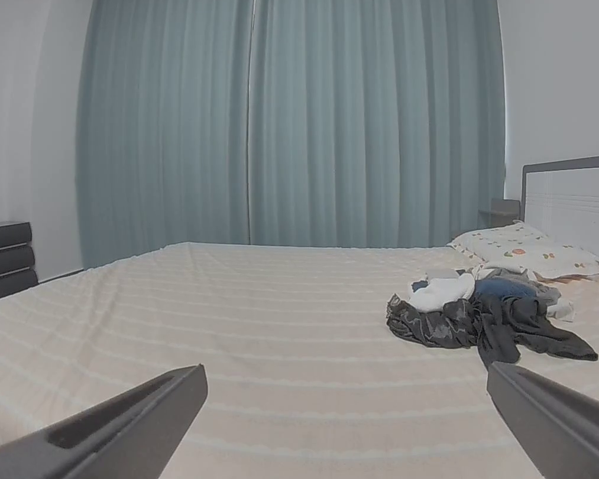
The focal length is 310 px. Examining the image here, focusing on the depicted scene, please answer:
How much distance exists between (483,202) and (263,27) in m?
1.93

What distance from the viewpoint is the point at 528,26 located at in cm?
115.5

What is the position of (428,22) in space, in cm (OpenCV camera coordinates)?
(81.8, -143.7, 161.9)

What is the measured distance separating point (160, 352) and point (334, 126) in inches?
65.91

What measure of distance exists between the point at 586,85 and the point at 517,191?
0.80 metres

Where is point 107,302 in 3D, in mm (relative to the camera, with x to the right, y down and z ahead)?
(-568, 189, 839)

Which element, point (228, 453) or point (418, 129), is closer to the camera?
point (228, 453)

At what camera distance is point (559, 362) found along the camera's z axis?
434 mm

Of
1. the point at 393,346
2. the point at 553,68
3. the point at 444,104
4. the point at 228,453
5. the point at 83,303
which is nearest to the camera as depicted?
the point at 228,453

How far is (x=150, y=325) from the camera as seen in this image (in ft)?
2.35

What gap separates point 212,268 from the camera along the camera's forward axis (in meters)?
1.26

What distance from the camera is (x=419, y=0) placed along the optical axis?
160.0 centimetres

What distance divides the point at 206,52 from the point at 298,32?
0.69 meters

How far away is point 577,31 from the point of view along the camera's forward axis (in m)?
0.78

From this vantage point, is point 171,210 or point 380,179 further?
point 171,210

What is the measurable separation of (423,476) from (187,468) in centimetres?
28.0

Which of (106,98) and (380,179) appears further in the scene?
(106,98)

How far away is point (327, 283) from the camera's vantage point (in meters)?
1.03

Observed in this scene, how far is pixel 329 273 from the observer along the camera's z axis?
1171 millimetres

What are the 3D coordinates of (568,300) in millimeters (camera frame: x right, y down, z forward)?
(697, 174, 615)

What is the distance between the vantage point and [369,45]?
1731mm

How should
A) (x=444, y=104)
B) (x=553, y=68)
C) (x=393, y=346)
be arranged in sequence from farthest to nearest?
1. (x=444, y=104)
2. (x=553, y=68)
3. (x=393, y=346)

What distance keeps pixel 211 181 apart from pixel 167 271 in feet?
3.42
